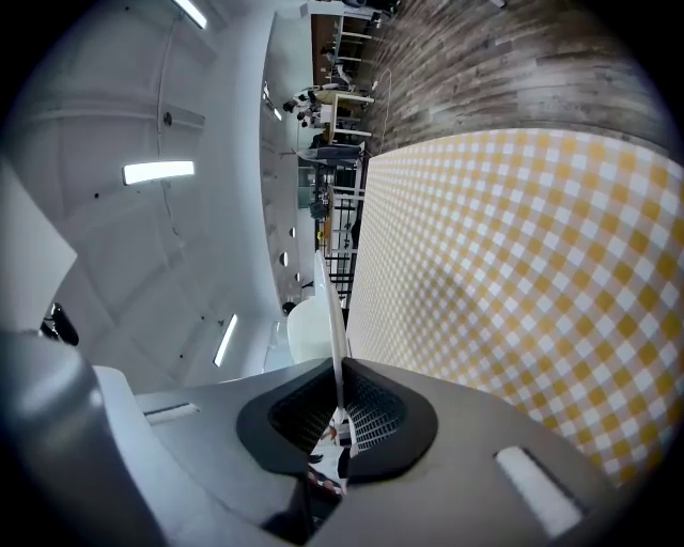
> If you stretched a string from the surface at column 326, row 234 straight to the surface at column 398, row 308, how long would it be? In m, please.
2.310 m
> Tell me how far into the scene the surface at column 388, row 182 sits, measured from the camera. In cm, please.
34.3 cm
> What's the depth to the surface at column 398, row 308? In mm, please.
310 mm
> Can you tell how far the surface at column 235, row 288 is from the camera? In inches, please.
152.4 in
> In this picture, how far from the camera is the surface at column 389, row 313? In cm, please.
34.8 cm
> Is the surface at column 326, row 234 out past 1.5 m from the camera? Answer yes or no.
yes
